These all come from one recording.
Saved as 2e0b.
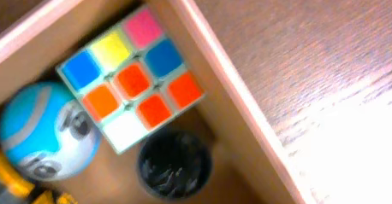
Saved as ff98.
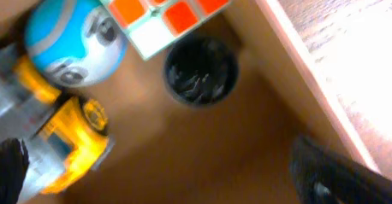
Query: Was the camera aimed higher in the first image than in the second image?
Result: yes
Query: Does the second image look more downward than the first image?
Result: yes
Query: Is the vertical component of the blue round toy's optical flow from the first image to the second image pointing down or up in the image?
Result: up
